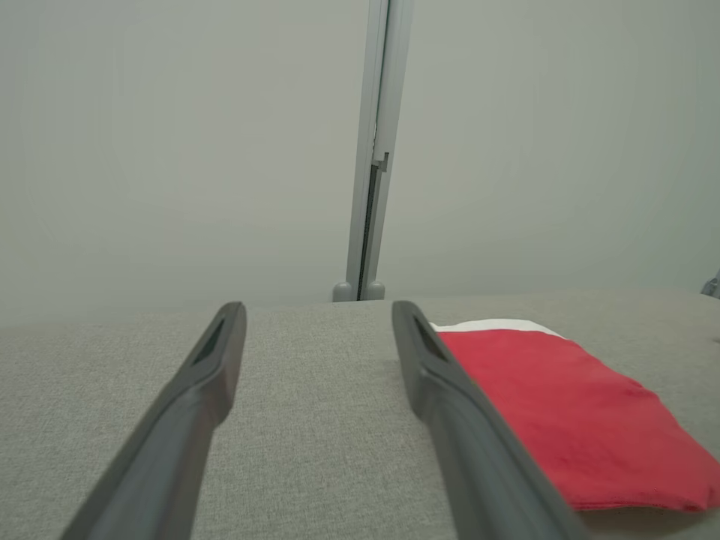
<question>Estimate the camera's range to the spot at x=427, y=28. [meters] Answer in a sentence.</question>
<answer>It's about 0.627 metres away.</answer>
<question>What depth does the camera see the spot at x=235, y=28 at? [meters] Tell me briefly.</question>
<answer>About 0.553 metres from the camera.</answer>
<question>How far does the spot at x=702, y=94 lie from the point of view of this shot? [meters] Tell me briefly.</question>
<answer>0.809 metres, roughly.</answer>
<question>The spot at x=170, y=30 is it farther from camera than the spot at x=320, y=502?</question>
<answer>yes</answer>
